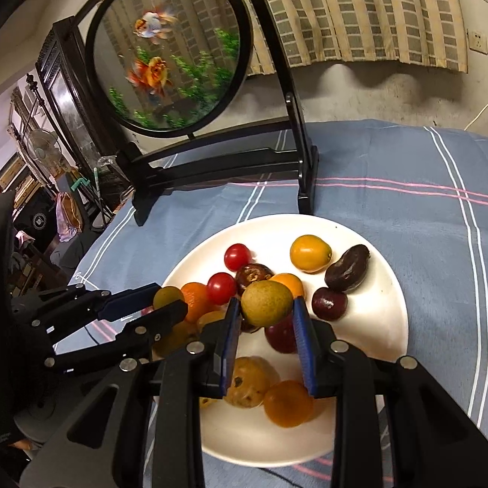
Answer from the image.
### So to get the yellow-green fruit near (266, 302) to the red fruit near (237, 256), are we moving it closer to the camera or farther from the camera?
Farther

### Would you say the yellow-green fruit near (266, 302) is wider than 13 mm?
Yes

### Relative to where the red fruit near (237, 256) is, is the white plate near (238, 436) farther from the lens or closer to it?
Closer

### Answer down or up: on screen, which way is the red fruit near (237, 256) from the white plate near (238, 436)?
Up

